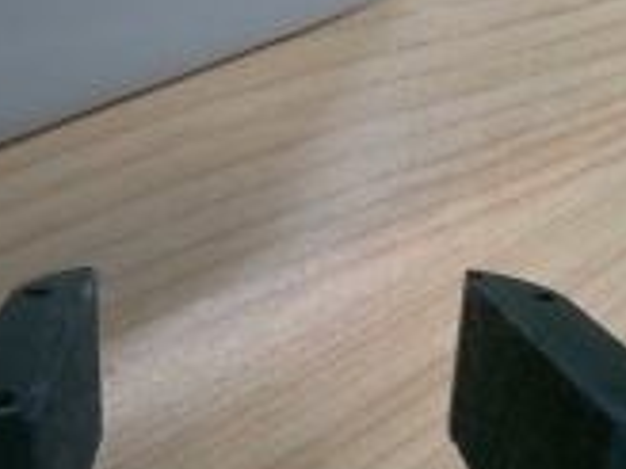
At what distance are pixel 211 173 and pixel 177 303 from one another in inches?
1.05

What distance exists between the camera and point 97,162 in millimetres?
138

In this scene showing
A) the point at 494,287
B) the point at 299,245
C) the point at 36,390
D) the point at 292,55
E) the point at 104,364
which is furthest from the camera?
the point at 292,55

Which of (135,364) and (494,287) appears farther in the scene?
(135,364)

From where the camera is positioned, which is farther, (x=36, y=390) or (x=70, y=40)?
(x=70, y=40)

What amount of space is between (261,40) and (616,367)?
0.327 feet

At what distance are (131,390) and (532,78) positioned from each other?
0.12 m

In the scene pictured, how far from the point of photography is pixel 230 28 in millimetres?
145

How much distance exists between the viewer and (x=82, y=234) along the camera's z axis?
131 millimetres

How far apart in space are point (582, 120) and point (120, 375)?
0.12m

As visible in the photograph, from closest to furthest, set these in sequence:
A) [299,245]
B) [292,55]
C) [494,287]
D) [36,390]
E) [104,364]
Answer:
[36,390]
[494,287]
[104,364]
[299,245]
[292,55]

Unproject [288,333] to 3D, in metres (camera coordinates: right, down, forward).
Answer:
(-0.004, 0.016, 0.136)

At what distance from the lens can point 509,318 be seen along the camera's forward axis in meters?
0.09

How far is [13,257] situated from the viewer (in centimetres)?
12.4

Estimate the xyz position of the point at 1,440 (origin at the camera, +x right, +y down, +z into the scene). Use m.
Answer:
(-0.026, 0.017, 0.066)

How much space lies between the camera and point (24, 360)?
0.247 feet

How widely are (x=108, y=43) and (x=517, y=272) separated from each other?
8.6 centimetres

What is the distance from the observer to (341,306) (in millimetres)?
142

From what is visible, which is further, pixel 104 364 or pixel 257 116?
pixel 257 116

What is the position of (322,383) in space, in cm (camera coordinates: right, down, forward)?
(0.1, 2.4, 13.4)

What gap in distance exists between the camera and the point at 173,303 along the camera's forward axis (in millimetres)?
131

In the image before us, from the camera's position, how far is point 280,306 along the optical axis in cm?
13.8
